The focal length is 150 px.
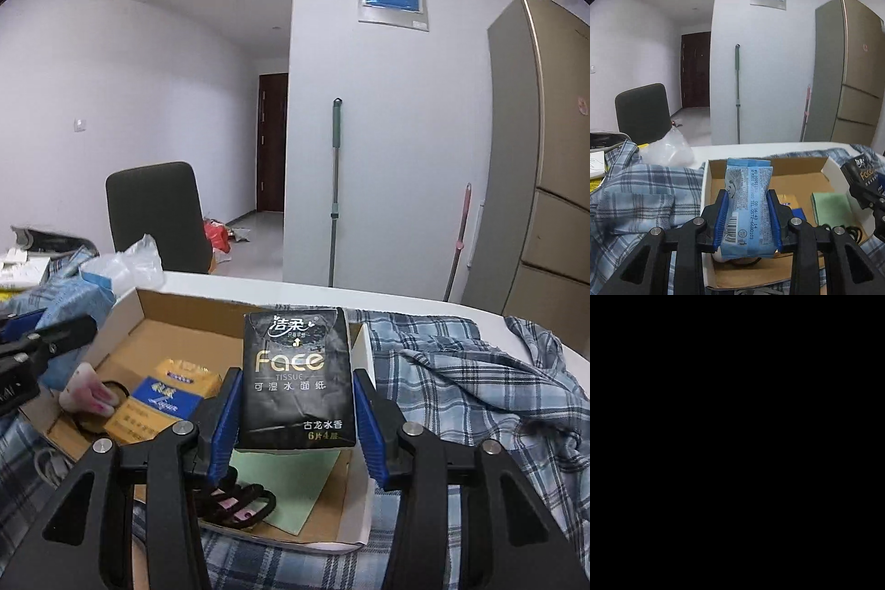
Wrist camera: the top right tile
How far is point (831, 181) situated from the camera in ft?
0.786

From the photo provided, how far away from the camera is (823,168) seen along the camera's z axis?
0.873 feet

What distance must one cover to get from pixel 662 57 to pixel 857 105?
10.676ft

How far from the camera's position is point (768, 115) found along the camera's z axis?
132.6cm

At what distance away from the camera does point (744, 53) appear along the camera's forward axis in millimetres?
1063

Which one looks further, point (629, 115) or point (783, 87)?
point (783, 87)

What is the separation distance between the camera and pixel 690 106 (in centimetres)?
387.3

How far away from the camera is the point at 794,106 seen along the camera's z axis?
1.279 metres

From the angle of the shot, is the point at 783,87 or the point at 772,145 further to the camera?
the point at 783,87

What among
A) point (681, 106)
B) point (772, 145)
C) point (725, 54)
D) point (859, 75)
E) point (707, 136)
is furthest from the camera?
point (681, 106)

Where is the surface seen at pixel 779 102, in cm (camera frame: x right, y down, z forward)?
(38.2, -41.7, 127.1)

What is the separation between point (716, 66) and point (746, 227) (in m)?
1.288

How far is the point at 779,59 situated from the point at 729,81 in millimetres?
491

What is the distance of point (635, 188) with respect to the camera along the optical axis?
0.152 m

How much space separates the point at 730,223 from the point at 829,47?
4.311ft

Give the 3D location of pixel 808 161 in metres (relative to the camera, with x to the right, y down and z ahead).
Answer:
(0.136, 0.026, 0.255)

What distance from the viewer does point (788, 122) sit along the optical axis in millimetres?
1356

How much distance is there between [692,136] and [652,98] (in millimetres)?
1556

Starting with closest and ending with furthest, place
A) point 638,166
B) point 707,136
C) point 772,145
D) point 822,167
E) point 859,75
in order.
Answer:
1. point 638,166
2. point 822,167
3. point 772,145
4. point 859,75
5. point 707,136

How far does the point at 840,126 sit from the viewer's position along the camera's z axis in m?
0.855

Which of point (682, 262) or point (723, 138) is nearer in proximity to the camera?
point (682, 262)

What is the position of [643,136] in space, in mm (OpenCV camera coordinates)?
(-593, -78, 773)

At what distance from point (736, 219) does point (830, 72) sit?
48.02 inches
